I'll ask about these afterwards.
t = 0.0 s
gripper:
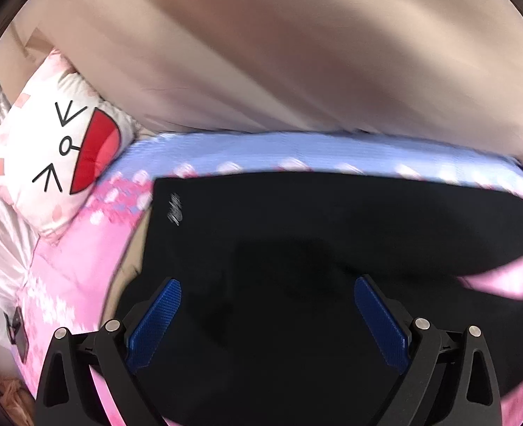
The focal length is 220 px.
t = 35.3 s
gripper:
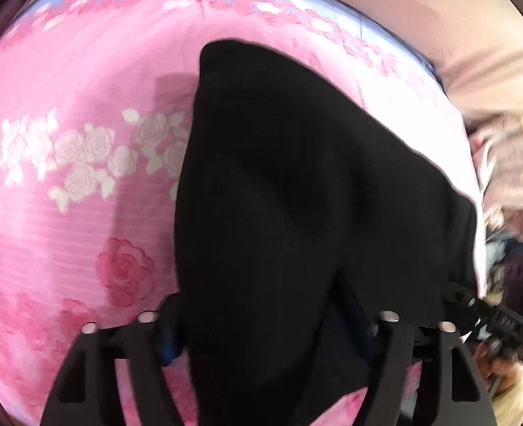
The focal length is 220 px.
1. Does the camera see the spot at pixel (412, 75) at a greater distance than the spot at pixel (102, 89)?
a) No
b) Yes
b
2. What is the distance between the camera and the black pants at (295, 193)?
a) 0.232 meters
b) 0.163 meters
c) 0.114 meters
c
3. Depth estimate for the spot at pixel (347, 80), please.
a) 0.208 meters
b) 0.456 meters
a
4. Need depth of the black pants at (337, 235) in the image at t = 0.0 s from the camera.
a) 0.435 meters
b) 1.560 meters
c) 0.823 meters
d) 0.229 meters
d
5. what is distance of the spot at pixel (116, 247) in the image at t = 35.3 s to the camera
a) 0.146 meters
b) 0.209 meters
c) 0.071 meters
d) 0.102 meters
d
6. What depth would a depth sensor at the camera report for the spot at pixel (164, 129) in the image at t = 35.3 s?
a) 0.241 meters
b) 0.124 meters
b
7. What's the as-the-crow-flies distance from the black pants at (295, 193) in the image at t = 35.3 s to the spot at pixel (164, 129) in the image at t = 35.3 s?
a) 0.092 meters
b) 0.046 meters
a
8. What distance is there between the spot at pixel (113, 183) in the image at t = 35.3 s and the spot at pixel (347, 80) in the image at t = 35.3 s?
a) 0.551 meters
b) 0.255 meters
b
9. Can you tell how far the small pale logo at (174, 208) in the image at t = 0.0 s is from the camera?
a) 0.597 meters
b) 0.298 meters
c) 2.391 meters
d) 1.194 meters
b
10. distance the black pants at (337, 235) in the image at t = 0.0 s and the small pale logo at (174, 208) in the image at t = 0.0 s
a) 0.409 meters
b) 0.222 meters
b
